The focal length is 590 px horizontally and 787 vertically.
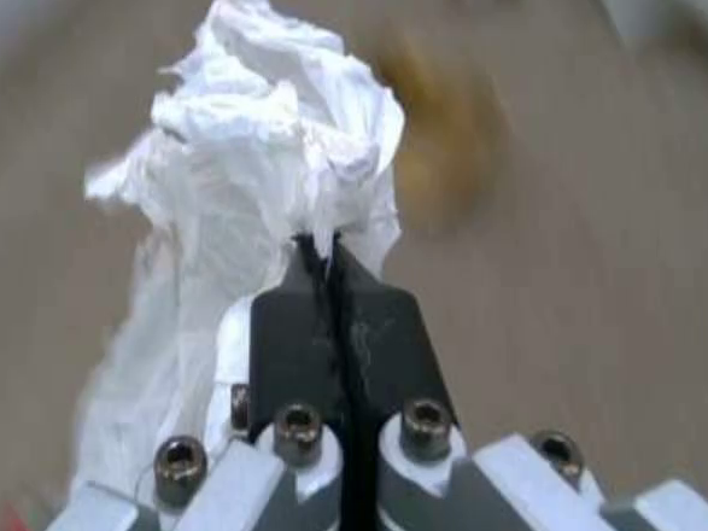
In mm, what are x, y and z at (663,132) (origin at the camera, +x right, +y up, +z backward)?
(297, 97, -617)

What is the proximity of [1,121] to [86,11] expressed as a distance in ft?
0.711

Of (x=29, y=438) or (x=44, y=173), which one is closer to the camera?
(x=29, y=438)

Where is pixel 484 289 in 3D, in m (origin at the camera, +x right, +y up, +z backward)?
(0.108, -0.015, -0.519)

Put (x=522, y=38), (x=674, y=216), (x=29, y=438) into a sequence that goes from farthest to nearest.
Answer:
(x=522, y=38), (x=674, y=216), (x=29, y=438)

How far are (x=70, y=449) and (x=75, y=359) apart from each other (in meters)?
0.072

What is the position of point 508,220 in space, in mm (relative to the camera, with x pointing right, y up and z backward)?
(138, 31, -562)

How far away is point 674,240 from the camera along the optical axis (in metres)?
0.539

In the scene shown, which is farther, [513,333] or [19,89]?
[19,89]

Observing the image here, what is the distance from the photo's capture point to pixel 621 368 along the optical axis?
470 millimetres

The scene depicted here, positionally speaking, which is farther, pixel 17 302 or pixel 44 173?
pixel 44 173

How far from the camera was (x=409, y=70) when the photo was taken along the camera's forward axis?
60.2 cm

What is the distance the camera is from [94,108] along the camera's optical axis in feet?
2.327

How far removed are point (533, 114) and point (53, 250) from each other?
513mm

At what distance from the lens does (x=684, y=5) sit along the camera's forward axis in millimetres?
708

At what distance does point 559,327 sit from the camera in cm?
49.3

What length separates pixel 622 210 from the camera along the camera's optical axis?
1.845 ft

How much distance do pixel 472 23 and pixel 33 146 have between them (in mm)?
554

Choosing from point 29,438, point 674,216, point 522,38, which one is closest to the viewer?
point 29,438

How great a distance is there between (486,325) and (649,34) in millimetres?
385

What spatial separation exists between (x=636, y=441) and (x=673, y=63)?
380 mm

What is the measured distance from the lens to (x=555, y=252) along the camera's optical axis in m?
0.537

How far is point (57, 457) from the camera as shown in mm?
438
